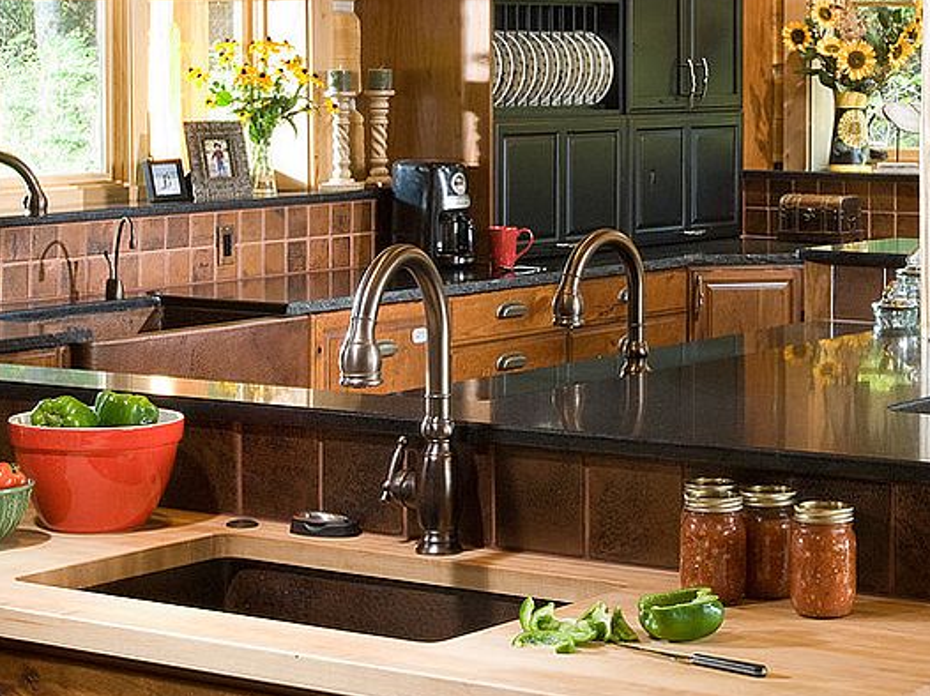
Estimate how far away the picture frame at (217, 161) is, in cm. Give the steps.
Edges: (217, 119), (217, 202)
Actual span: about 26.0 cm
Span in the image = 202 - 119 = 83 px
Focal length: about 2230 px
Depth = focal length * actual span / span in the image = 2230 * 26.0 / 83 = 698.6 cm
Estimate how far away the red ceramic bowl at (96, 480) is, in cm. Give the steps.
Edges: (8, 438), (182, 438)
Actual span: about 26.5 cm
Span in the image = 182 - 8 = 174 px
Depth = focal length * actual span / span in the image = 2230 * 26.5 / 174 = 339.6 cm
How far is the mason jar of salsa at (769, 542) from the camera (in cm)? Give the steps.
Edges: (769, 484), (769, 601)
Actual span: about 15.5 cm
Span in the image = 601 - 484 = 117 px
Depth = focal length * actual span / span in the image = 2230 * 15.5 / 117 = 295.4 cm
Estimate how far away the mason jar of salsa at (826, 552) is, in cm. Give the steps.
Edges: (822, 500), (822, 619)
Actual span: about 15.2 cm
Span in the image = 619 - 500 = 119 px
Depth = focal length * actual span / span in the image = 2230 * 15.2 / 119 = 284.8 cm
